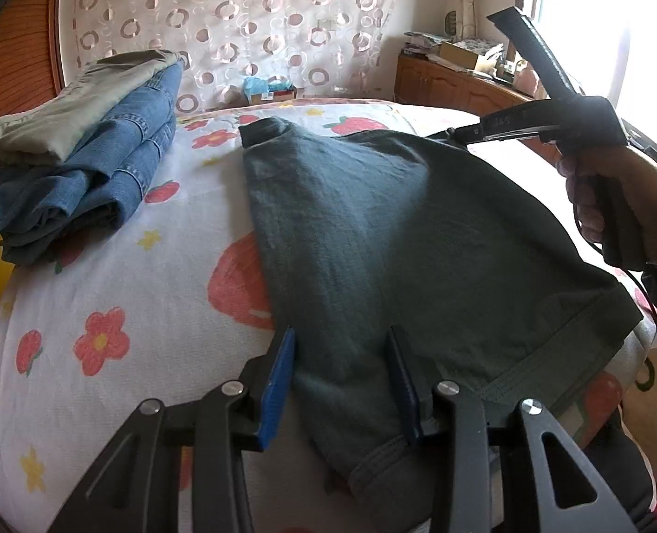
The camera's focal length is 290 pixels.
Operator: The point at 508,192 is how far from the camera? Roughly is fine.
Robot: Roughly 18 cm.
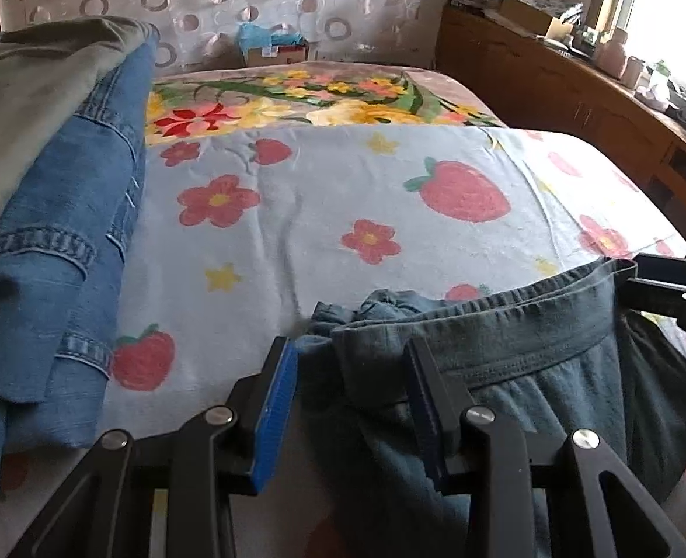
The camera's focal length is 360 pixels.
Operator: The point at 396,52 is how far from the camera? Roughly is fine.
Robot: Roughly 173 cm.
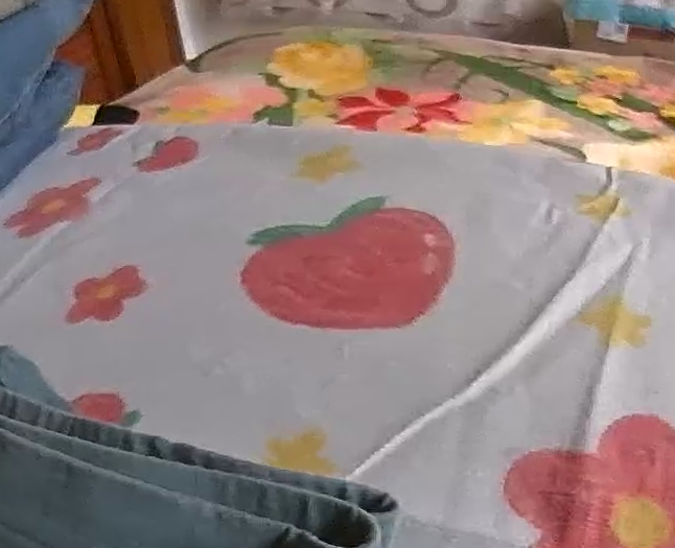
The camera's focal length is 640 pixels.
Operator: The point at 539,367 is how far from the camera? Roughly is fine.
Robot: Roughly 18 cm.
